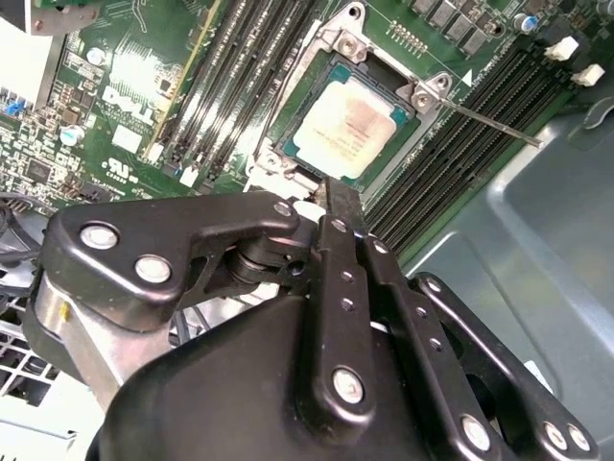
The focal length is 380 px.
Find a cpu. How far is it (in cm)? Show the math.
Location: (357, 128)
Endpoints: (317, 168), (373, 92)
Size in pixels = sqrt((373 - 317)^2 + (168 - 92)^2) = 94 px
Actual size ≈ 4.8 cm
Depth = focal length * actual size / size in pixels = 380 * 4.8 / 94 = 19.4 cm
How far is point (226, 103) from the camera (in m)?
0.192
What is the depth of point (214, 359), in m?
0.062
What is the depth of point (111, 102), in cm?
19.3
